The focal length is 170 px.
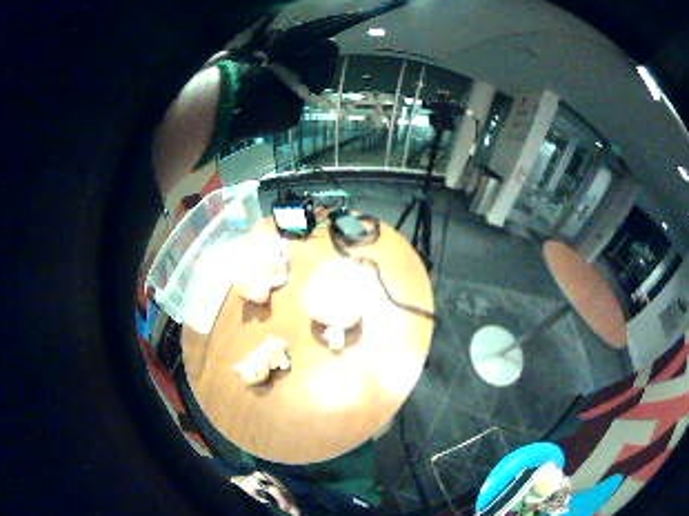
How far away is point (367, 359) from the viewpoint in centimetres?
30.2

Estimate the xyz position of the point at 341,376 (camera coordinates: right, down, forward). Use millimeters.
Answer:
(-18, 227, 281)

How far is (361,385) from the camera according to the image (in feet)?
0.87

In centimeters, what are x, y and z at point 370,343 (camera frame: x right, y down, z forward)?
(4.7, 17.9, 32.5)

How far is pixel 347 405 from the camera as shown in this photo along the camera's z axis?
0.24 m

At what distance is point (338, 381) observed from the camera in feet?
0.90

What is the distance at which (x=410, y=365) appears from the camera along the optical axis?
0.28 m

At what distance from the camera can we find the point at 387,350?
0.31 m

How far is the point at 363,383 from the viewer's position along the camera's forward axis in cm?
26.7

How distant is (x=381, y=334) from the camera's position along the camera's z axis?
0.34 meters

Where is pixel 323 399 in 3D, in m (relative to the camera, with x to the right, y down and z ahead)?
(-0.055, 0.257, 0.252)

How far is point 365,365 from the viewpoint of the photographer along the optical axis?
29.2 centimetres
